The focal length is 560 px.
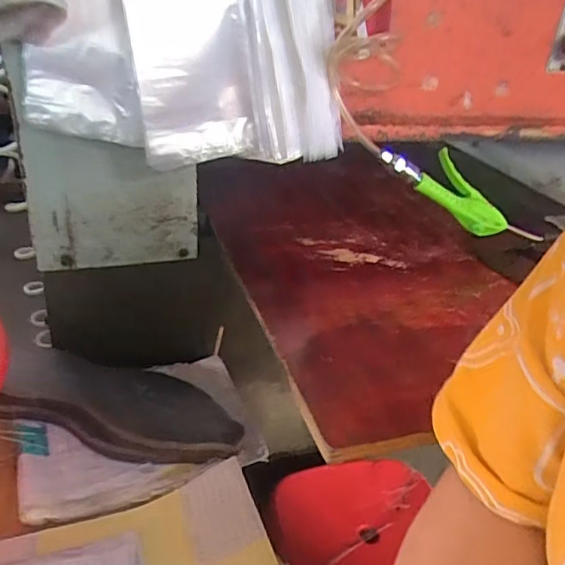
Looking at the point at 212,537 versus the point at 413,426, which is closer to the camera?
the point at 413,426

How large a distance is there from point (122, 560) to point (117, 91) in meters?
0.453

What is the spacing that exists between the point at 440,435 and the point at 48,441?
1.588 ft

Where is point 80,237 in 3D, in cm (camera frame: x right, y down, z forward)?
(-23.8, -5.3, 65.8)

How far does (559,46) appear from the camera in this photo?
787 mm

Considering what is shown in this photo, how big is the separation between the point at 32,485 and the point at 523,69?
0.820 meters

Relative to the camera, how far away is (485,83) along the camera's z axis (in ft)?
2.570

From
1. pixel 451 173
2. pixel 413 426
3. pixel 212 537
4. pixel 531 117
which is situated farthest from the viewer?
pixel 531 117

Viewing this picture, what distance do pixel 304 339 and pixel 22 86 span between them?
37.3cm

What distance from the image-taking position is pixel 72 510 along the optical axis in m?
0.572

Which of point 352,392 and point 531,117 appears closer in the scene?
point 352,392

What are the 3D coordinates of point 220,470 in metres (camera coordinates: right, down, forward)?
(-0.067, 0.203, 0.600)

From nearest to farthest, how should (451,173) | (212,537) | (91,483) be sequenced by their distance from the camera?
(212,537)
(91,483)
(451,173)

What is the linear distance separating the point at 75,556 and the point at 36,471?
0.386 ft

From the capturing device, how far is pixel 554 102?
2.693 feet

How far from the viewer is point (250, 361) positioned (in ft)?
2.831

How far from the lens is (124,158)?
0.619 m

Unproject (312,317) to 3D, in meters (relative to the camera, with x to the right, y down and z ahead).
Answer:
(0.030, 0.035, 0.556)

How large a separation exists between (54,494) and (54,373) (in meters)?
0.160

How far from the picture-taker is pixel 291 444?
1011mm

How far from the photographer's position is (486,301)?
61.2cm

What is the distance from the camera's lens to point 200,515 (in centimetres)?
56.4

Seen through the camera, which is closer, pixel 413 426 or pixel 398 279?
pixel 413 426
